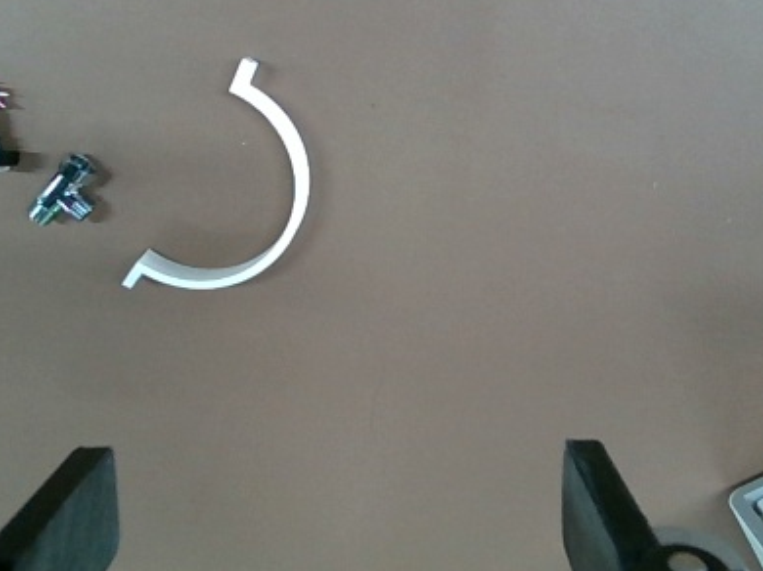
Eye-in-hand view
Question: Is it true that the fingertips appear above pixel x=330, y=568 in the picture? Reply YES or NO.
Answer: YES

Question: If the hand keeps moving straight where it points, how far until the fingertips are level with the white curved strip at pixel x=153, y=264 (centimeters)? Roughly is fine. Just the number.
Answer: 41

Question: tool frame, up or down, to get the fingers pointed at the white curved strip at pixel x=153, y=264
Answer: down

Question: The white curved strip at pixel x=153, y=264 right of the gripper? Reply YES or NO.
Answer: NO

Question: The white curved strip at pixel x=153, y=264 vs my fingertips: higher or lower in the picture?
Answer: higher

